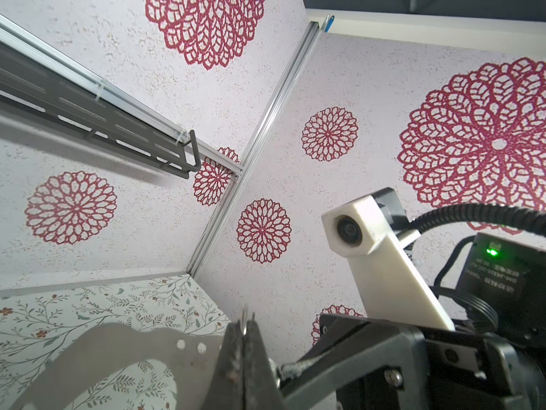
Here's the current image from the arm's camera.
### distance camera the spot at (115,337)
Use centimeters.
It's about 43.8 cm away.

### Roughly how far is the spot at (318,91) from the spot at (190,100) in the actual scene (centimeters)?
roughly 43.6 cm

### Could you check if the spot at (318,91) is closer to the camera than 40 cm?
No.

